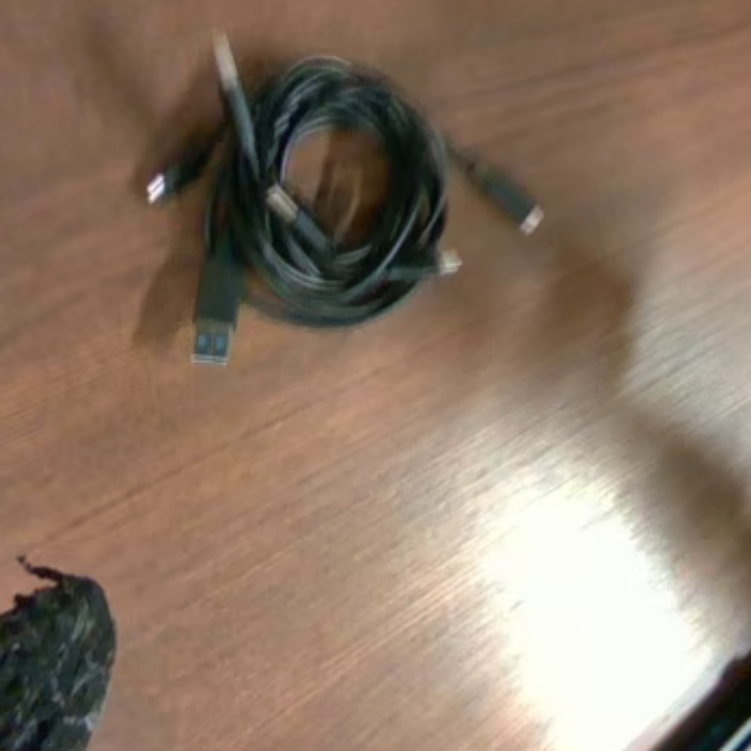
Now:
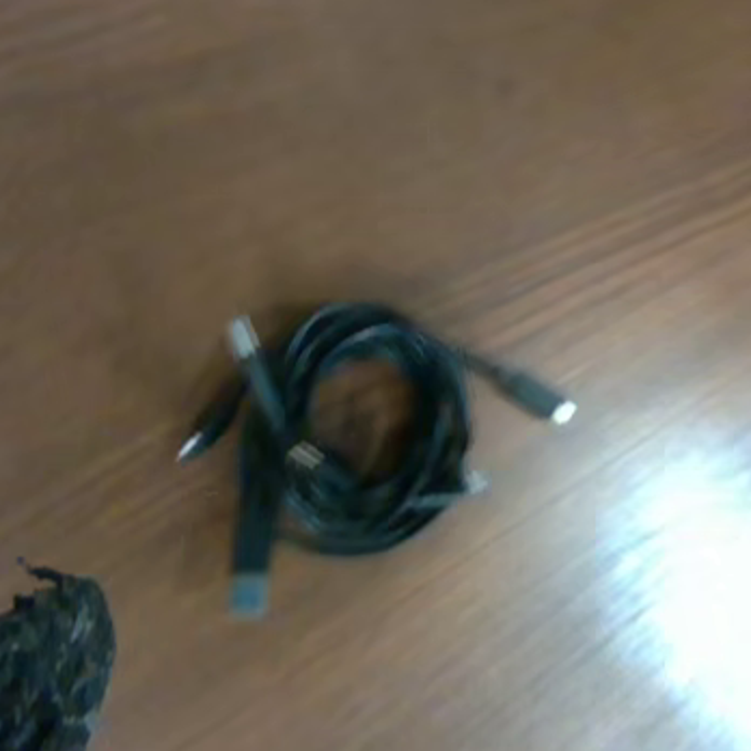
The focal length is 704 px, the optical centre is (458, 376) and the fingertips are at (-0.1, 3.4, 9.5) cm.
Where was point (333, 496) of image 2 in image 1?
[307, 252]
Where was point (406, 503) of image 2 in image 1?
[379, 273]
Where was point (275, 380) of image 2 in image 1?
[254, 124]
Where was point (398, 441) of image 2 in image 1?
[370, 217]
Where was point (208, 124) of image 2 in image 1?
out of view
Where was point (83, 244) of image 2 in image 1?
out of view
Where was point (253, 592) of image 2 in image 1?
[218, 342]
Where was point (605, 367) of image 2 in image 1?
[576, 183]
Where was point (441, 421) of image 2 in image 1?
[417, 198]
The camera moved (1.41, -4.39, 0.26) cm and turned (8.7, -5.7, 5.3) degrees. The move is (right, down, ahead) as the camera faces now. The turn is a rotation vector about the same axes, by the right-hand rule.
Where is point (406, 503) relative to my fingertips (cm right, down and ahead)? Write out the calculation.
Same point in image 1: (379, 273)
Lens distortion: small
With the camera's turn undone = (379, 273) rotated by (-8.7, 5.7, -5.3) degrees = (446, 385)
Disparity in y = 385 - 503 = -118 px
Pixels from centre = 385 - 376 = 9 px
Depth = (focal length * move down - pixels from centre * move ahead) / disparity = (704 * (-4.39) - 9 * 0.26) / (-118) = (-3090.56 - 2.34) / (-118) = -3092.9 / (-118) = 26.2 cm
Right of the camera = (x - centre x) * depth / focal length = (406 - 458) * 26.2 / 704 = -1.9 cm
Down from the camera = (y - centre y) * depth / focal length = (503 - 376) * 26.2 / 704 = 4.7 cm
Offset = (right, down, depth) - fingertips = (-1.9, 4.7, 26.2) - (-0.1, 3.4, 9.5) = (-1.8, 1.3, 16.7) cm
If I closed now, would that point be between the fingertips? no
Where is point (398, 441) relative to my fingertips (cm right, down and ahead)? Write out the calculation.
Same point in image 1: (370, 217)
Lens distortion: small
With the camera's turn undone = (370, 217) rotated by (-8.7, 5.7, -5.3) degrees = (433, 332)
Disparity in y = 332 - 441 = -109 px
Pixels from centre = 332 - 376 = -44 px
Depth = (focal length * move down - pixels from centre * move ahead) / disparity = (704 * (-4.39) - (-44) * 0.26) / (-109) = (-3090.56 - (-11.44)) / (-109) = -3079.12 / (-109) = 28.2 cm
Right of the camera = (x - centre x) * depth / focal length = (398 - 458) * 28.2 / 704 = -2.4 cm
Down from the camera = (y - centre y) * depth / focal length = (441 - 376) * 28.2 / 704 = 2.6 cm
Offset = (right, down, depth) - fingertips = (-2.4, 2.6, 28.2) - (-0.1, 3.4, 9.5) = (-2.3, -0.8, 18.7) cm
If I closed now, would that point be between the fingertips? no
